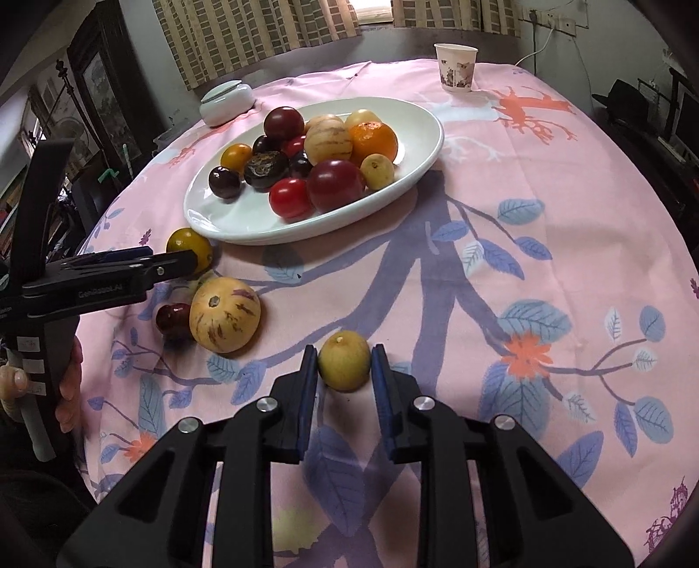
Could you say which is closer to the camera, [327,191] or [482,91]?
[327,191]

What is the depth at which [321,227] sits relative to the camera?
0.519ft

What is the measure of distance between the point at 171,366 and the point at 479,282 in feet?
0.68

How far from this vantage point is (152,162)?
46.3cm

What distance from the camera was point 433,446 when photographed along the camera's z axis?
57 millimetres

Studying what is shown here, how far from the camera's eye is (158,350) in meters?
0.16

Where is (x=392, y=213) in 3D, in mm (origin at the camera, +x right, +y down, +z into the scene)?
(32, -50, 183)

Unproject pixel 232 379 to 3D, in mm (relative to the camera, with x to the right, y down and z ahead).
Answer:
(-67, 55, 142)

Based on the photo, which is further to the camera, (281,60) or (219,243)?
(281,60)

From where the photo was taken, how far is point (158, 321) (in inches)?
5.88

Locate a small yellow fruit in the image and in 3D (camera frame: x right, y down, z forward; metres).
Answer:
(344, 361), at (-0.001, 0.032, 0.113)

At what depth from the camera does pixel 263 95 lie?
0.55 metres

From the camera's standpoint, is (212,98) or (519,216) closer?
(519,216)

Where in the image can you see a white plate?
[419, 161]

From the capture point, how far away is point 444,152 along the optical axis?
22.2 centimetres

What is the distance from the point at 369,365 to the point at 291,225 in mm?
89

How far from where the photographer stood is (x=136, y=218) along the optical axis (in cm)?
32.0

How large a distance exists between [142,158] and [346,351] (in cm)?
187.5

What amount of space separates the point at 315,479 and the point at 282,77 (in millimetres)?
1409
